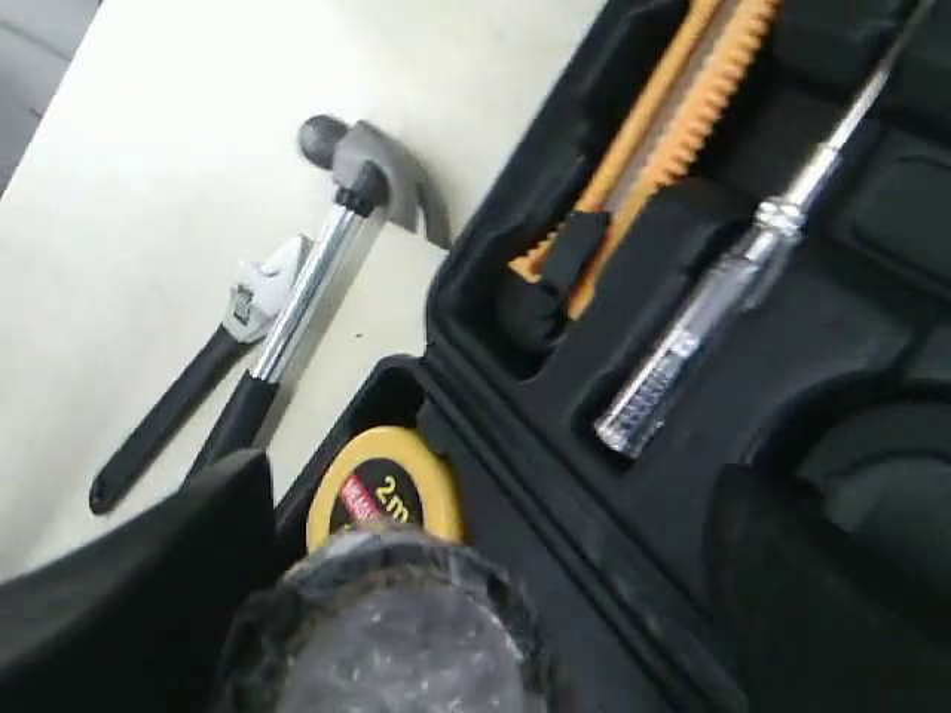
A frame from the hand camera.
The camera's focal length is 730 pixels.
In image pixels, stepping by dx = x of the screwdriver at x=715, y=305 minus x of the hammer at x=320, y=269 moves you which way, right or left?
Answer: right
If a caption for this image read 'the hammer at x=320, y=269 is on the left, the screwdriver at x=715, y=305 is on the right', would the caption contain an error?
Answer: no
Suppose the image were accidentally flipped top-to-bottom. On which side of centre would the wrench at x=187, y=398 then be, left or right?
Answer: left
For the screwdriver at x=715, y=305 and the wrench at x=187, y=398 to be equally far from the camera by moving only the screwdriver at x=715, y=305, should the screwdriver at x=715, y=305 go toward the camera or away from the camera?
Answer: away from the camera
